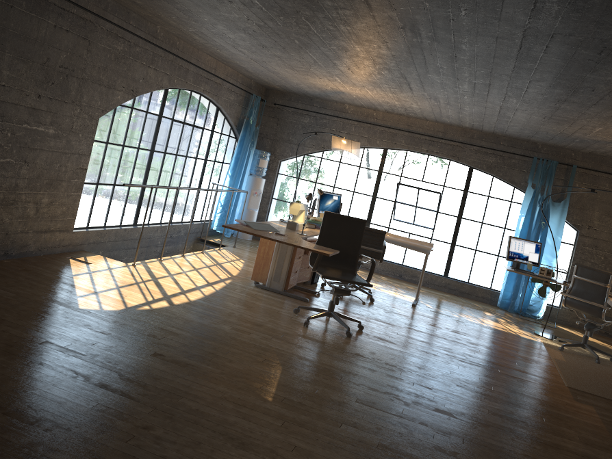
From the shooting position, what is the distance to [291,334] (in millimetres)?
5122

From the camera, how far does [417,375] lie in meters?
4.84

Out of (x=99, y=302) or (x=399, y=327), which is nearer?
(x=99, y=302)

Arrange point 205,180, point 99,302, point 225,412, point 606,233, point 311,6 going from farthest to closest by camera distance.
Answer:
point 205,180
point 606,233
point 99,302
point 311,6
point 225,412

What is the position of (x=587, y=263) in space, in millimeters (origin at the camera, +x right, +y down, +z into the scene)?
(4069, 476, 8848)

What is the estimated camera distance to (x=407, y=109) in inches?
338

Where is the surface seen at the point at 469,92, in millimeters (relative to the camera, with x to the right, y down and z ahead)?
(1696, -1413, 6151)

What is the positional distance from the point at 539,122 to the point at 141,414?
5699 mm

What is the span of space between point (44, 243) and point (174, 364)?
2.58 metres

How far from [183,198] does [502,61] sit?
31.1 m

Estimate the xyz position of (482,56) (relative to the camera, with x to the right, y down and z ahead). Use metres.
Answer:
(1.36, -1.32, 4.53)

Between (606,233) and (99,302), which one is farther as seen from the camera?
(606,233)

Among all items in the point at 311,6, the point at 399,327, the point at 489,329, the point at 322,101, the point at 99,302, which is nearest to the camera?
the point at 311,6

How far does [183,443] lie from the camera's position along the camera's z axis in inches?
115

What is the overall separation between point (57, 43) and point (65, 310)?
7.71 feet

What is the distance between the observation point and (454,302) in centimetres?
869

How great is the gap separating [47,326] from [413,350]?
3093mm

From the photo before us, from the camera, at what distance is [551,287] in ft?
28.4

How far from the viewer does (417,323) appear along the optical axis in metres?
6.68

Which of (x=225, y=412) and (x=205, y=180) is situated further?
(x=205, y=180)

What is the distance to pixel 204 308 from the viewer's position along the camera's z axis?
5.26m

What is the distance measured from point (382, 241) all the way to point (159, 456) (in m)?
4.78

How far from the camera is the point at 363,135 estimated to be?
962 cm
